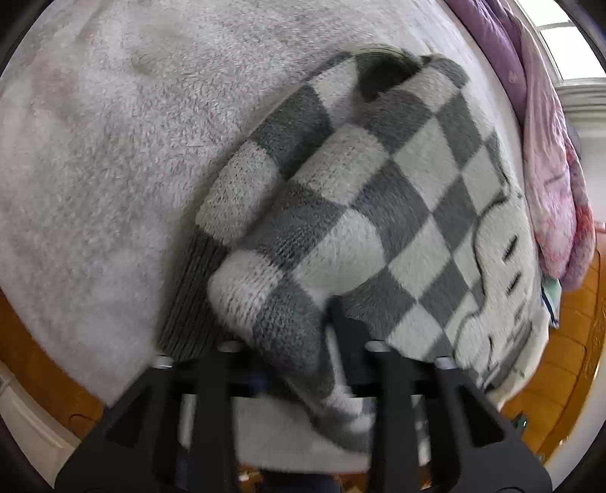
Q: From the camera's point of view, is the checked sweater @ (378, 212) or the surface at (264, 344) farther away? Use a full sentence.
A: Between the surface at (264, 344) and the checked sweater @ (378, 212), the object deeper in the scene is the checked sweater @ (378, 212).
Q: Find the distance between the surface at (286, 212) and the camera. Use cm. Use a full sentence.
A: Along the camera's viewing axis, the surface at (286, 212) is 9.8 centimetres out.
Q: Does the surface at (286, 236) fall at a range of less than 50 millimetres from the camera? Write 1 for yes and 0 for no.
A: 0
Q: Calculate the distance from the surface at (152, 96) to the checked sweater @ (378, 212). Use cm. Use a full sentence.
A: Between the surface at (152, 96) and the checked sweater @ (378, 212), the distance is 14.5 centimetres.
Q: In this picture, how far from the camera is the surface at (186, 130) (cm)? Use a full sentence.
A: The camera sees the surface at (186, 130) at a depth of 10.8 centimetres.
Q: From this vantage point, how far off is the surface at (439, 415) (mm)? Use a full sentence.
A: From the viewpoint of this photo, the surface at (439, 415) is 49 millimetres away.
